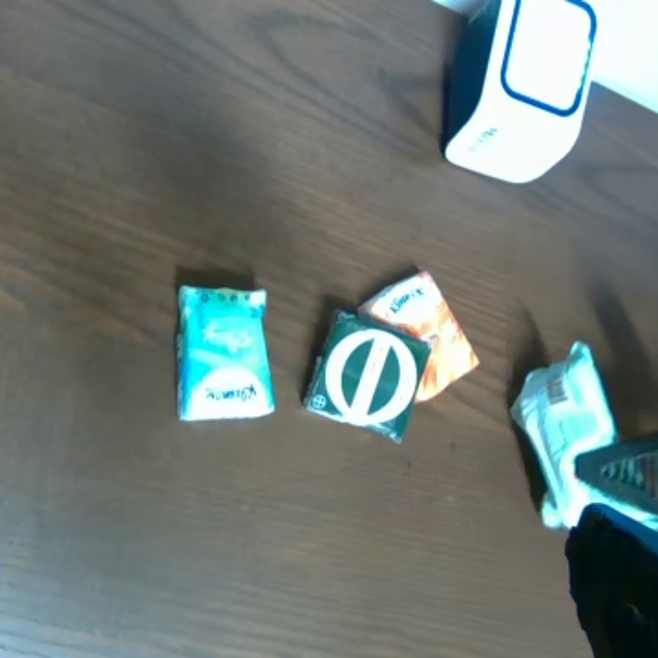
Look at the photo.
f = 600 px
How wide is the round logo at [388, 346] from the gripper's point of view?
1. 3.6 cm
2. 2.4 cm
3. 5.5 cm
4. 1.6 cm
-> 3
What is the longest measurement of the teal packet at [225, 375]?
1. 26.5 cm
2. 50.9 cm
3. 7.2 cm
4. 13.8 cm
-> 3
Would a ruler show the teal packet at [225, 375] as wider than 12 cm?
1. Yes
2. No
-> 2
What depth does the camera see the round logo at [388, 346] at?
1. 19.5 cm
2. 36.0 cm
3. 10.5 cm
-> 2
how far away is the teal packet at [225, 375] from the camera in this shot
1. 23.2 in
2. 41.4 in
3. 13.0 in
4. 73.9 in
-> 3
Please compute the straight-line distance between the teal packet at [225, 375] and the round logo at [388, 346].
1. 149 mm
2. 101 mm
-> 2
